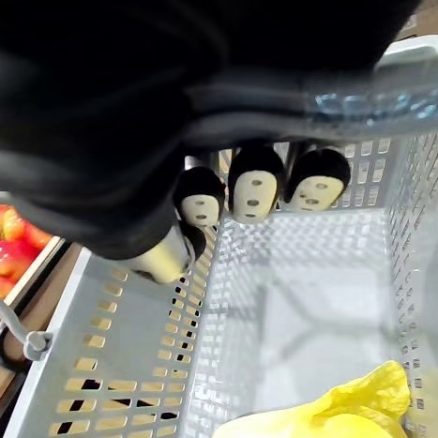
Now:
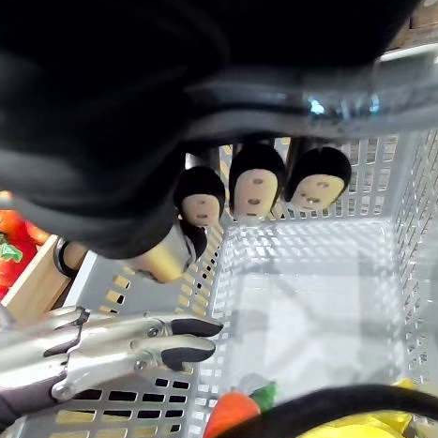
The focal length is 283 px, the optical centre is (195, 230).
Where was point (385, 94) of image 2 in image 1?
on the gripper
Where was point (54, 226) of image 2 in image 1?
on the gripper
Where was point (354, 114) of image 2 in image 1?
on the gripper
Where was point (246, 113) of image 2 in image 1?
on the gripper
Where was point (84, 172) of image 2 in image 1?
on the gripper
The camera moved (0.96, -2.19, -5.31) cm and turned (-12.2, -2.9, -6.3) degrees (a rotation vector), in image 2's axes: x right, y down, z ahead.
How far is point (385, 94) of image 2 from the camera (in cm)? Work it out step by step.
In image 1: it moves with the camera, so can't triangulate
Estimated depth ≈ 5.9 cm
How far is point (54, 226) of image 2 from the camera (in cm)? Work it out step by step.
In image 1: it moves with the camera, so can't triangulate
Estimated depth ≈ 6.9 cm
